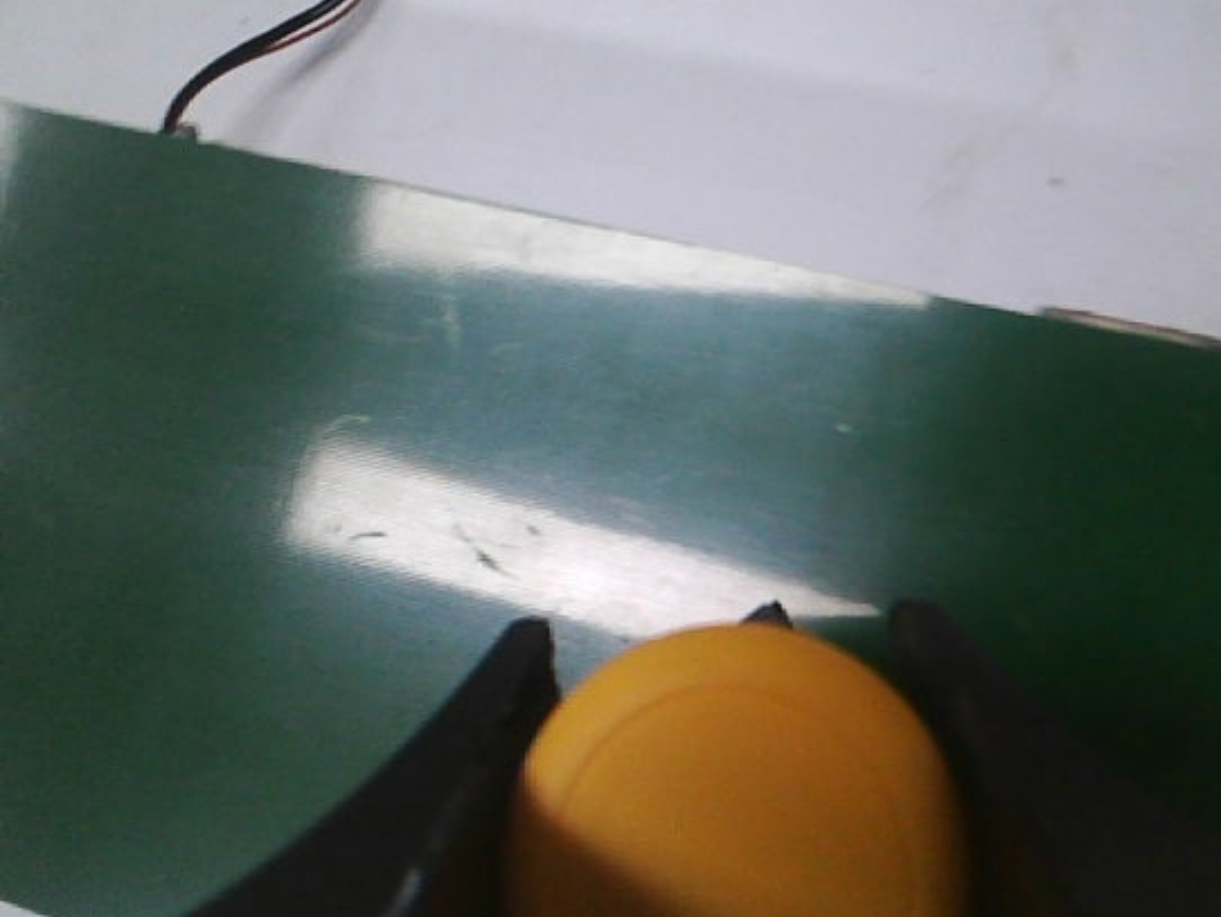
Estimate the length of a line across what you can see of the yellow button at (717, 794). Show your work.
Actual size ≈ 3.4 cm
Edges: (517, 794), (954, 794)
Apparent size = 954 − 517 = 437 px
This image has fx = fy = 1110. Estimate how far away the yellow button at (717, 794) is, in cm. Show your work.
Depth = focal length × actual size ÷ apparent size = 1110 × 3.4 ÷ 437 = 8.6 cm
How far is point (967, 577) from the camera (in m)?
0.193
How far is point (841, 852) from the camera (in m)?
0.083
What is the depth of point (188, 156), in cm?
22.7
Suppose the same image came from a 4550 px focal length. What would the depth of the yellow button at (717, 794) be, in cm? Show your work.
Depth = focal length × actual size ÷ apparent size = 4550 × 3.4 ÷ 437 = 35.4 cm
